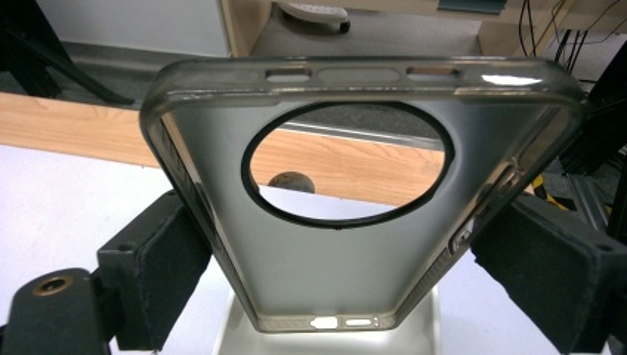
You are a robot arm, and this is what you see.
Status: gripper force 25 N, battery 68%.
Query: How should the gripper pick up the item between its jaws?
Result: Hold it gently by its side edges, without squeezing so hard that the frame bends.
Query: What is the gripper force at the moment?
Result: 25 N
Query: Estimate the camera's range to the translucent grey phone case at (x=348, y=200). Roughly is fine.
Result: 30 centimeters.
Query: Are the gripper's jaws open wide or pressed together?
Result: The jaws are apart, with one on each side of the view.
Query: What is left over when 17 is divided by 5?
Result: The remainder is 2.
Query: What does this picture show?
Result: A translucent grey phone case with a large round camera opening stands between two dark gripper jaws, above a white and wood-coloured surface.
